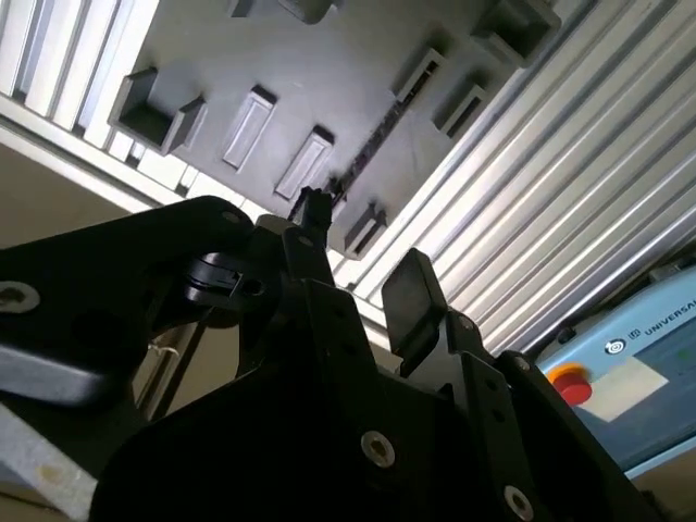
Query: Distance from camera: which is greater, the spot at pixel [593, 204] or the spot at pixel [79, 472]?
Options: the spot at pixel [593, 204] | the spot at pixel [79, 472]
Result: the spot at pixel [593, 204]
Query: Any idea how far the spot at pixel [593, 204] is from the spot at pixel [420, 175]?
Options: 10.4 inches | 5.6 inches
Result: 5.6 inches
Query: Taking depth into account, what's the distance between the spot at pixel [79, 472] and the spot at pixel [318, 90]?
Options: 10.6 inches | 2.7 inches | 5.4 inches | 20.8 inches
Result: 10.6 inches
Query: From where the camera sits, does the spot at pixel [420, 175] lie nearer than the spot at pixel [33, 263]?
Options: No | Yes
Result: No
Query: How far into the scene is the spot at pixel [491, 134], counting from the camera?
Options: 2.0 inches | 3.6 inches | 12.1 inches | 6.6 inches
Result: 12.1 inches
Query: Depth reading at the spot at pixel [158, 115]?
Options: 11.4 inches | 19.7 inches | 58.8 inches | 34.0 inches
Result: 11.4 inches
